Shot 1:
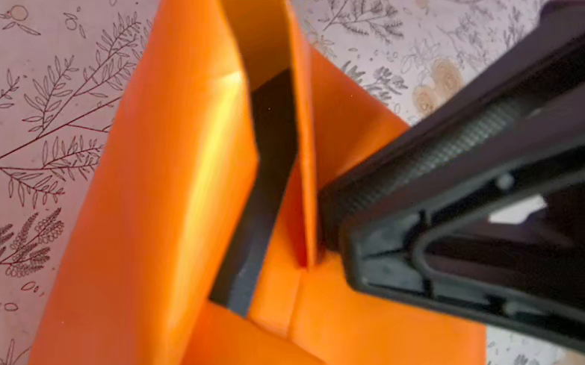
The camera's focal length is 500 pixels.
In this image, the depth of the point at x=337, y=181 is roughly 0.13 meters.
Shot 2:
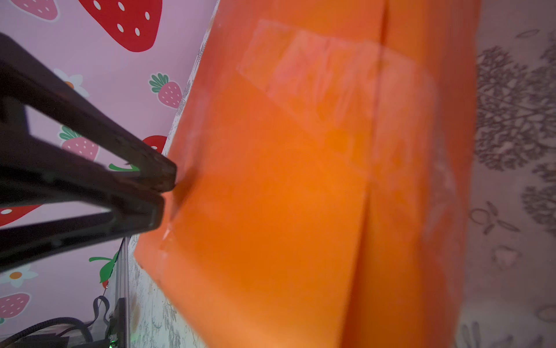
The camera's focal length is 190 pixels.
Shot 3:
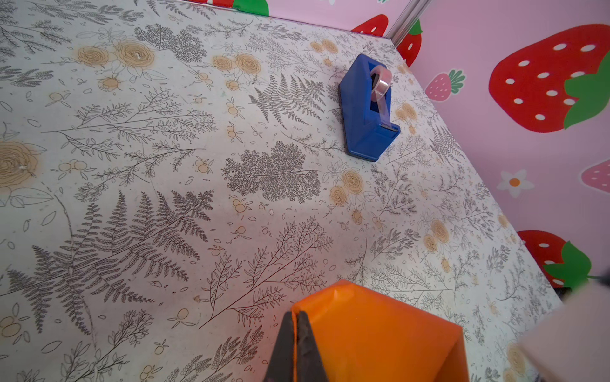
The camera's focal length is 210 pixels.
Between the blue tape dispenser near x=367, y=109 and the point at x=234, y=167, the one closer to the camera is the point at x=234, y=167.
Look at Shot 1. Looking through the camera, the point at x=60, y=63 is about 0.21 meters away.
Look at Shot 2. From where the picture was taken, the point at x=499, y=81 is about 0.08 meters away.
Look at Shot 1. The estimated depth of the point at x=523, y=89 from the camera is 0.13 meters.
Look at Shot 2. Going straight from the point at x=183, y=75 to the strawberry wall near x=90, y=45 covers 0.20 meters.
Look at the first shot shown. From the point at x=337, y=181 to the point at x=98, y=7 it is 0.17 meters.
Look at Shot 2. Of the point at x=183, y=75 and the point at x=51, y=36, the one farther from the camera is the point at x=183, y=75.
